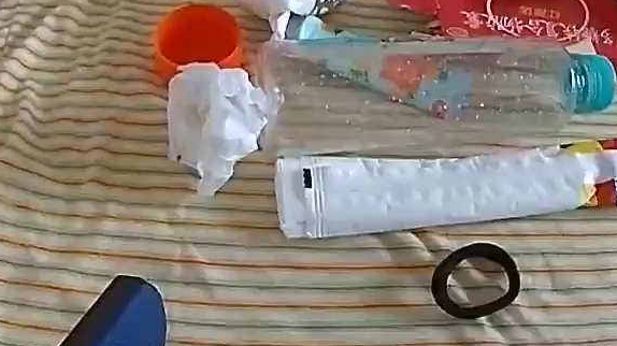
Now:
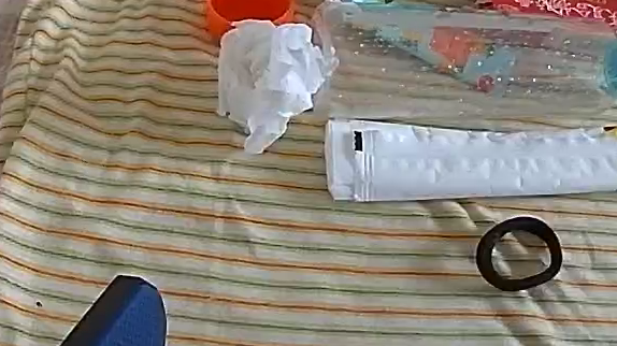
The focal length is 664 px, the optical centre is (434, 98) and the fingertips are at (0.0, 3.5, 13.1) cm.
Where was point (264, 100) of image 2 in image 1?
[208, 146]
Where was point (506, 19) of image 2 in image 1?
[456, 43]
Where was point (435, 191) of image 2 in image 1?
[388, 223]
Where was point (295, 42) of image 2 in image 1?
[232, 88]
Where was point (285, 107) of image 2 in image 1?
[228, 153]
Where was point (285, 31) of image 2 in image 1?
[224, 76]
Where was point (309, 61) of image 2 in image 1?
[246, 106]
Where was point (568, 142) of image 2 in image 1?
[523, 164]
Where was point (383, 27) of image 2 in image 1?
[331, 59]
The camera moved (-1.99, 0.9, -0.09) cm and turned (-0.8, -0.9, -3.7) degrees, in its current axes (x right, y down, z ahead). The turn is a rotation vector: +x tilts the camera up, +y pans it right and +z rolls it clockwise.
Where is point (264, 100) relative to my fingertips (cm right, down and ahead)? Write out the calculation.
In image 1: (208, 146)
Lens distortion: too large to triangulate
Estimated depth ≈ 26.8 cm
Right of the camera = (x - centre x) * depth / focal length = (264 - 434) * 26.8 / 664 = -6.9 cm
Down from the camera = (y - centre y) * depth / focal length = (100 - 98) * 26.8 / 664 = 0.1 cm
From the fingertips = (right, down, depth) - fingertips = (-6.9, 0.1, 26.8) - (0.0, 3.5, 13.1) = (-6.9, -3.4, 13.7) cm
Between the fingers? no
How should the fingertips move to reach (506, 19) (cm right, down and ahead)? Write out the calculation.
In image 1: (456, 43)
Lens distortion: small
Corrected for the turn = (456, 43) rotated by (0.8, 0.9, 3.7) degrees = (470, 35)
Disparity in x = 470 - 506 = -36 px
Pixels from centre = 470 - 434 = 36 px
Depth = (focal length * move right - pixels from centre * move ahead) / disparity = (664 * (-1.99) - 36 * (-0.09)) / (-36) = (-1321.36 - (-3.24)) / (-36) = -1318.12 / (-36) = 36.6 cm
Right of the camera = (x - centre x) * depth / focal length = (506 - 434) * 36.6 / 664 = 4.0 cm
Down from the camera = (y - centre y) * depth / focal length = (19 - 98) * 36.6 / 664 = -4.4 cm
From the fingertips = (right, down, depth) - fingertips = (4.0, -4.4, 36.6) - (0.0, 3.5, 13.1) = (4.0, -7.9, 23.5) cm
Between the fingers? no
